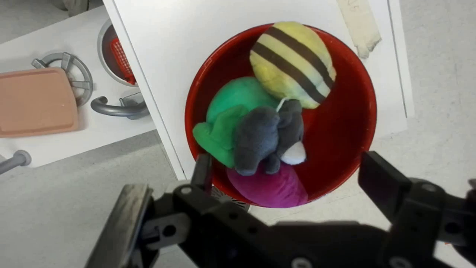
To put the red bowl at pixel (340, 134) dead centre, is aiming the camera a bit more to the right the correct fix?
Options: no | yes
yes
Counting pixel columns from the left edge, does the red bowl at pixel (340, 134) come after the middle column?
Options: no | yes
yes
